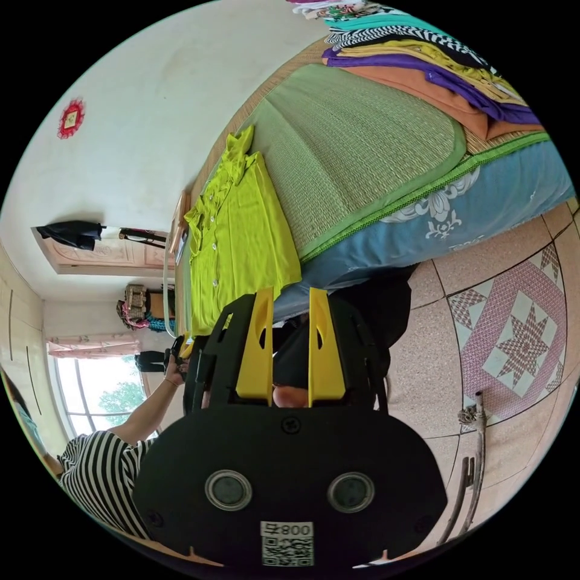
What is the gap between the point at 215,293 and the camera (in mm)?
668

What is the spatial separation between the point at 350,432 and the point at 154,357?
469.4 centimetres

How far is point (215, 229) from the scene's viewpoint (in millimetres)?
713

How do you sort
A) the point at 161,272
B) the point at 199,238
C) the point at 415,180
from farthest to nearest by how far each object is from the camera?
the point at 161,272, the point at 199,238, the point at 415,180

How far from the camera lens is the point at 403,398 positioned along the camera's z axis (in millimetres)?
765

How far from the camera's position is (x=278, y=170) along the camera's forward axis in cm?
40.7

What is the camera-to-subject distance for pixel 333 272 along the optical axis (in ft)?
1.15

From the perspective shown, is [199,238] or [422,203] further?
[199,238]

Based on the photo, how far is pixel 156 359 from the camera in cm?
318.3

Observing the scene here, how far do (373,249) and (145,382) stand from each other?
4.94 meters

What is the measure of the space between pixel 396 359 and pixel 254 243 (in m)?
0.96

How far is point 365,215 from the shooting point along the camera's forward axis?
23.2cm

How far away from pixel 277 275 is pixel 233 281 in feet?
0.77

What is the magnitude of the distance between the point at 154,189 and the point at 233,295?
1596mm

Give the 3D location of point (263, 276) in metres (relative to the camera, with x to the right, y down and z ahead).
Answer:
(-0.061, -0.051, 0.422)

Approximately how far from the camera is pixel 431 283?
68.4 cm

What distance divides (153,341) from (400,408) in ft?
15.24

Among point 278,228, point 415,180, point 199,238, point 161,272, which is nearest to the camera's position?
point 415,180

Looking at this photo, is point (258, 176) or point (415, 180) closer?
point (415, 180)

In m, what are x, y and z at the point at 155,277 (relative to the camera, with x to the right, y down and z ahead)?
(-2.523, -0.373, 2.645)

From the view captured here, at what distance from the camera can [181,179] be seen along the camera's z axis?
116.3 cm

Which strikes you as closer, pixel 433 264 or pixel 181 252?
pixel 433 264

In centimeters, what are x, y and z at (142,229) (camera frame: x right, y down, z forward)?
(-181.3, -82.9, 154.7)
